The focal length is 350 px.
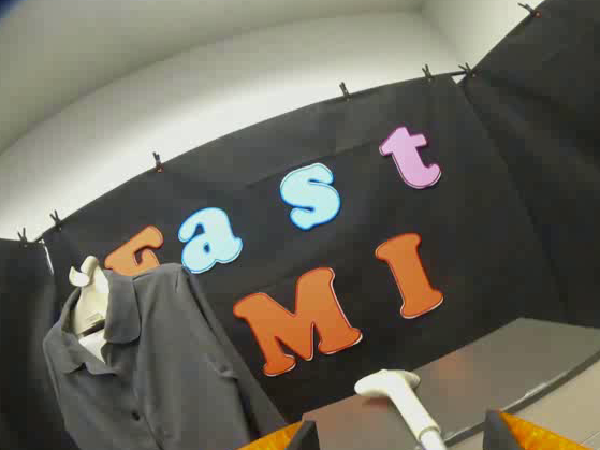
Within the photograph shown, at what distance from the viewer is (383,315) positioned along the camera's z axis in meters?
1.195

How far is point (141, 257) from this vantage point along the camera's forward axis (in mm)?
1275

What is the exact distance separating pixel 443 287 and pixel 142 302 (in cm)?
107.3

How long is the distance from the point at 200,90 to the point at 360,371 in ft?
6.116

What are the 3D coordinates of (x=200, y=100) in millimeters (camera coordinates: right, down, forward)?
(-617, -819, 1809)

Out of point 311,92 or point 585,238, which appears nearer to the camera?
point 585,238

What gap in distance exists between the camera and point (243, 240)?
1.282m

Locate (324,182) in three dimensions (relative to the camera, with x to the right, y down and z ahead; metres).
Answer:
(0.089, -0.190, 1.331)

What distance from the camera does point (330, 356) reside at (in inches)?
45.50

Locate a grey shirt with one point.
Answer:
(162, 386)

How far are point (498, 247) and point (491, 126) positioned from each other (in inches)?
25.01

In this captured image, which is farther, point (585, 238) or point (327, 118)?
point (327, 118)

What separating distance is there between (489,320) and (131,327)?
125.2 centimetres

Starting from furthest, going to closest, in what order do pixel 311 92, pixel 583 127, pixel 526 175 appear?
pixel 311 92 → pixel 526 175 → pixel 583 127

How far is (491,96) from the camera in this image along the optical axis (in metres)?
1.267

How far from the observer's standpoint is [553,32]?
802 millimetres

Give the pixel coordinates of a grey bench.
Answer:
(538,364)

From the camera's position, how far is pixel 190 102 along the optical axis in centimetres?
180.6

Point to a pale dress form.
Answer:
[87, 300]

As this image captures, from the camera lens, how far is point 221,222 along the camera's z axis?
4.278ft
